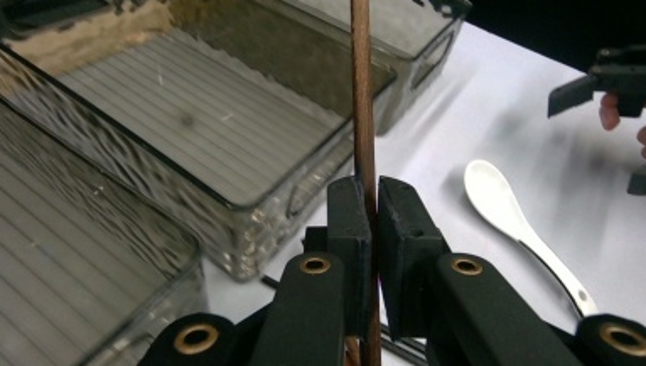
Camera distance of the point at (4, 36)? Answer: Around 10.7 inches.
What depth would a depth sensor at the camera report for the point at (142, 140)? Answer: Its depth is about 6.9 inches.
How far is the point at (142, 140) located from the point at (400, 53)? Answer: I'd say 12.4 inches.
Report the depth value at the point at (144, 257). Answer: That's 8.3 inches.
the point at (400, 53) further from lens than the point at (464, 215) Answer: yes
